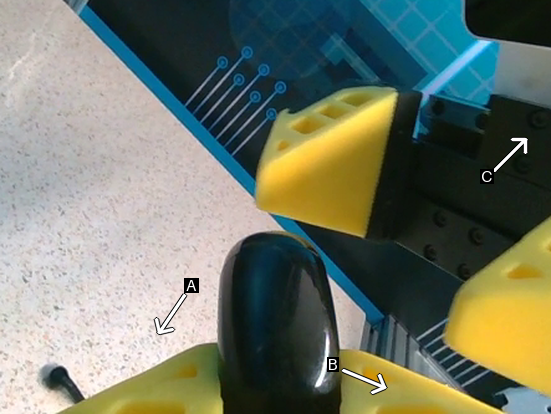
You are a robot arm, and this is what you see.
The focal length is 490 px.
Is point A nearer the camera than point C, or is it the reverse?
Point C
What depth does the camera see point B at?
75 mm
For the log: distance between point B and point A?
380 mm
